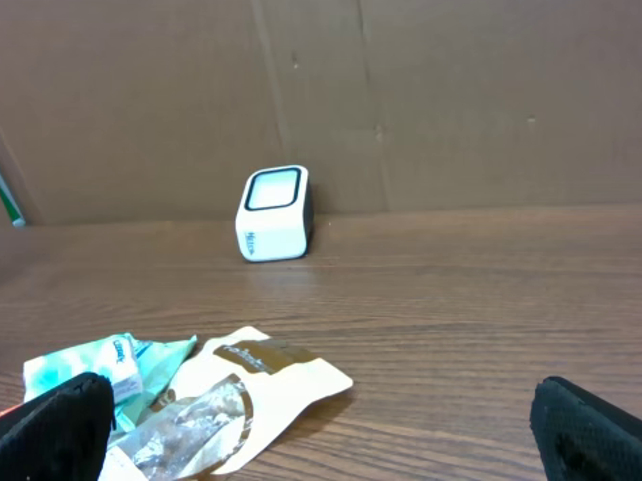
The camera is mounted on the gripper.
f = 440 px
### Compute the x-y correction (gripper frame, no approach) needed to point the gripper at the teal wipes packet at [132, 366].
15 cm left, 16 cm down

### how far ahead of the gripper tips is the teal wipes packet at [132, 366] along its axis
19 cm

